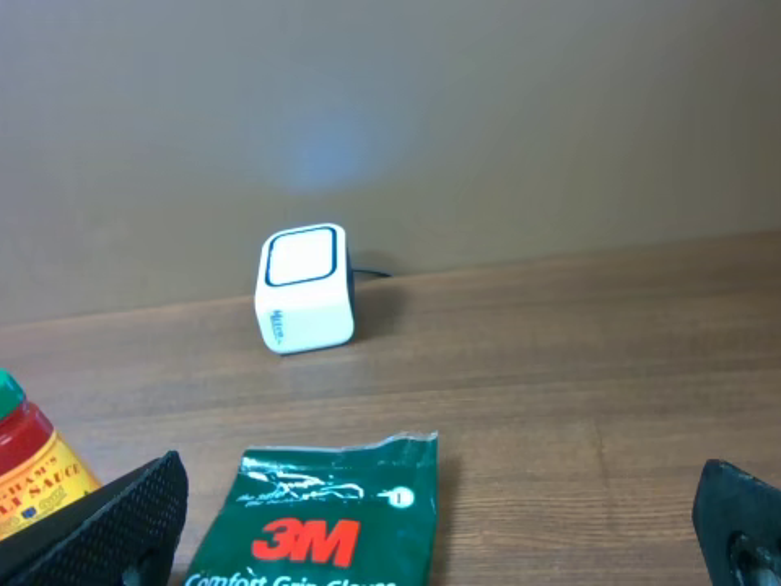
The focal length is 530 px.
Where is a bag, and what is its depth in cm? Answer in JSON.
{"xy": [324, 521], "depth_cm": 30.4}
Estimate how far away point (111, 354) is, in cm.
57.8
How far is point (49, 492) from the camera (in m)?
0.227
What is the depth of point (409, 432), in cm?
38.9
